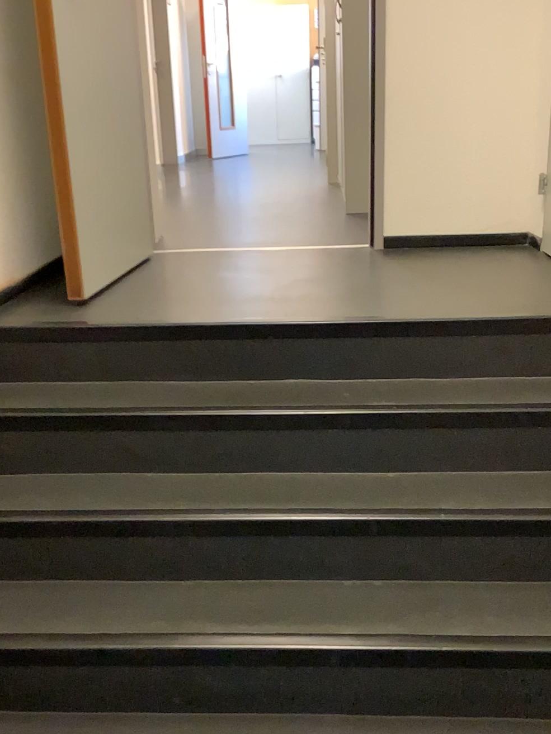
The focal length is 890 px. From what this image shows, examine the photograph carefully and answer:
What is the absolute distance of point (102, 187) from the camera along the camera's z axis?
9.74 feet

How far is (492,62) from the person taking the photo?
342 cm

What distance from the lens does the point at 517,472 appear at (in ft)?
7.19

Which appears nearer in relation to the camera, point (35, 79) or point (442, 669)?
point (442, 669)

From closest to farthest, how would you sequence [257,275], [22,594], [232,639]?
[232,639] < [22,594] < [257,275]

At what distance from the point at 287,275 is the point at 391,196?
0.69m

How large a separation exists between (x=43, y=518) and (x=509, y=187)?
2289mm

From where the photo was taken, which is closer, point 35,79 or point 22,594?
point 22,594

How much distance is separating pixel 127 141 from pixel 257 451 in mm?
1308

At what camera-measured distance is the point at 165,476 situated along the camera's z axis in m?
2.24

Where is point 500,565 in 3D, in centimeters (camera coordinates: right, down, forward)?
(52, 45, 203)

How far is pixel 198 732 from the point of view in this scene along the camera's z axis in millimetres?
1824

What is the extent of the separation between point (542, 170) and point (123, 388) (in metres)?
1.87

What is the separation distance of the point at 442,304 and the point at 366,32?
7.21ft

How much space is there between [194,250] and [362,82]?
1.57m

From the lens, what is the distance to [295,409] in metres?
2.26

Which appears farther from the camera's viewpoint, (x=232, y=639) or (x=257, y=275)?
(x=257, y=275)

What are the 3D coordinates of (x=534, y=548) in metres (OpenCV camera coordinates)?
(0.59, 0.42, 2.03)

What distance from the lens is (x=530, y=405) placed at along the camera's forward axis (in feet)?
7.39

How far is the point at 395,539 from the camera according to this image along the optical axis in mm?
2052

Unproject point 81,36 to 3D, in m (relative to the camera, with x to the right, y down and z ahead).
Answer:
(-0.61, -1.03, 2.87)

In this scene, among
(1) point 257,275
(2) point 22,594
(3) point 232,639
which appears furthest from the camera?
(1) point 257,275

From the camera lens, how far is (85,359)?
98.9 inches
